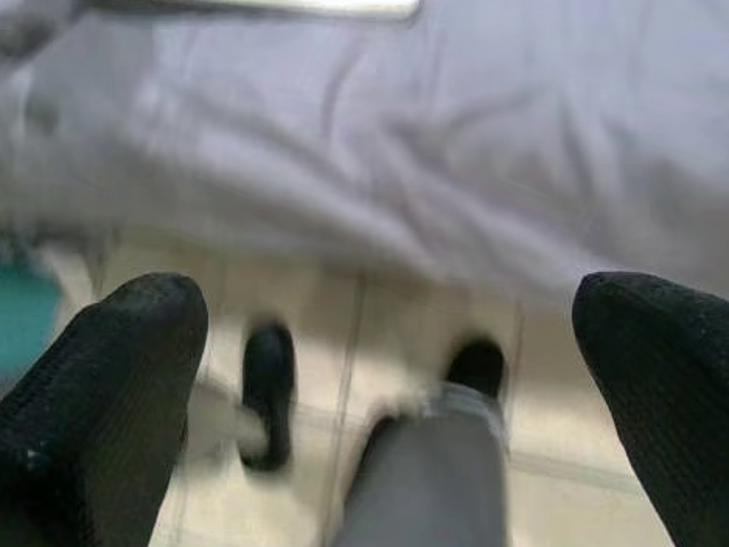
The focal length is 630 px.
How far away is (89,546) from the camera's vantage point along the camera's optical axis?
0.065 meters

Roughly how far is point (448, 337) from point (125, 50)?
48.6 cm

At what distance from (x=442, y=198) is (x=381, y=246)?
0.048 metres

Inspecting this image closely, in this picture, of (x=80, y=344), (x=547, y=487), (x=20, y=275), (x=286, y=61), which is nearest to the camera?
(x=80, y=344)

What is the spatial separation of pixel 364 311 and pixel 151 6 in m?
0.473

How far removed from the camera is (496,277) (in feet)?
1.071

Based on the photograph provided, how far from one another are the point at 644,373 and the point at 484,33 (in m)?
0.197

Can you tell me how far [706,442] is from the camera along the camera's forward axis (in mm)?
71

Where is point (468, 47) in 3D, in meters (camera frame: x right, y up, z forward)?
(0.042, 0.091, 0.251)

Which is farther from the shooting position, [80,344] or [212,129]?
[212,129]

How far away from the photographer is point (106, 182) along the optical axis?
34.4cm

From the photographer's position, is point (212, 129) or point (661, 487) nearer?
point (661, 487)

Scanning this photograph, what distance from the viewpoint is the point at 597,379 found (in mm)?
100

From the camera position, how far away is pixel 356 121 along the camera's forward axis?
27.5 centimetres

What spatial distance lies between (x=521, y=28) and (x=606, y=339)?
184 millimetres

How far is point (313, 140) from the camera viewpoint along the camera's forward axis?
285 mm

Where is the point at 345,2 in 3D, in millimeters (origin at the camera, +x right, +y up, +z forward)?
(-8, 116, 264)

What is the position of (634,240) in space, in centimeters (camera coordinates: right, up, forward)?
(12.4, 1.5, 29.0)

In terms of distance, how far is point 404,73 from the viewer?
261mm

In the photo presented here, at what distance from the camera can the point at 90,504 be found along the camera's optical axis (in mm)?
64

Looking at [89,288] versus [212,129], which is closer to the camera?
[212,129]

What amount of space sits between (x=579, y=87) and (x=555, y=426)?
495 millimetres

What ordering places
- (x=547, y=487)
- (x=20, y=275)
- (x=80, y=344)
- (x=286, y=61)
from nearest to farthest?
(x=80, y=344)
(x=286, y=61)
(x=547, y=487)
(x=20, y=275)
